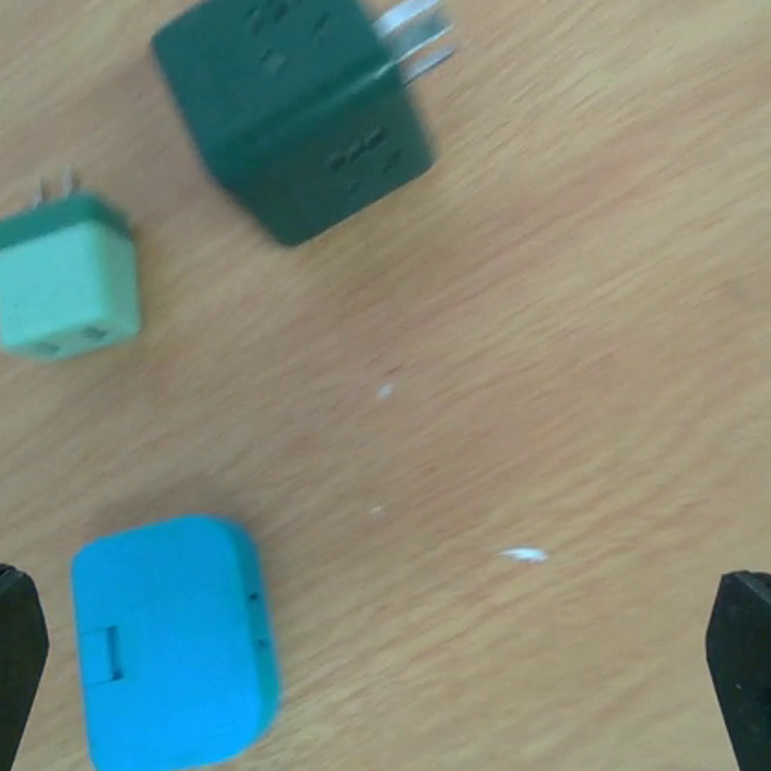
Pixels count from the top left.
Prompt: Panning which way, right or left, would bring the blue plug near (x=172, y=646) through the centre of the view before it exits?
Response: left

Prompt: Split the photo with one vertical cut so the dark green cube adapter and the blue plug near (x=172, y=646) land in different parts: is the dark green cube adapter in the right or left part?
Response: right

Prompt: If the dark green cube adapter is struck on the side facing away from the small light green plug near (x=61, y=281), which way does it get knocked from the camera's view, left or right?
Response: left

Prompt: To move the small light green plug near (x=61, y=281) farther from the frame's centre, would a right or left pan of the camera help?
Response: right

